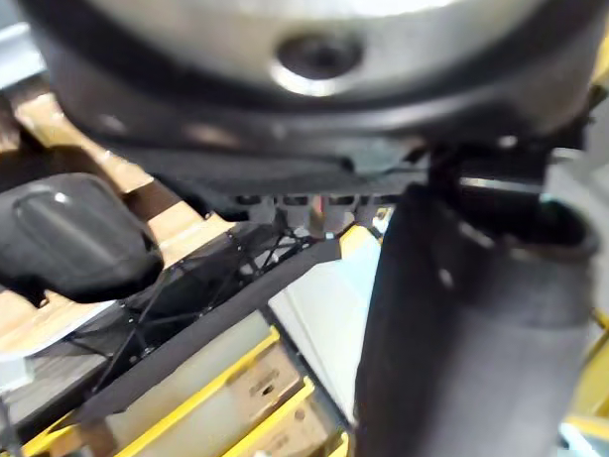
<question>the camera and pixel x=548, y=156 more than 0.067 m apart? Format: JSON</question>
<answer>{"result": false}</answer>
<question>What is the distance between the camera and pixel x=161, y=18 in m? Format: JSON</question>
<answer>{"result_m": 0.041}</answer>
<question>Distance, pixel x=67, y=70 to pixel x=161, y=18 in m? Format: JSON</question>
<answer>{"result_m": 0.018}</answer>
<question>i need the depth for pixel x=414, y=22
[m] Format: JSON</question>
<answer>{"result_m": 0.038}</answer>
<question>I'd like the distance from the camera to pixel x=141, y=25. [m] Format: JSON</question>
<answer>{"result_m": 0.042}</answer>
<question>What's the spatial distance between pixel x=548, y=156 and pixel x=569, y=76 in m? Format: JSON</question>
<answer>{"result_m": 0.011}</answer>
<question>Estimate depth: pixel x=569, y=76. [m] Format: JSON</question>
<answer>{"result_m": 0.041}</answer>
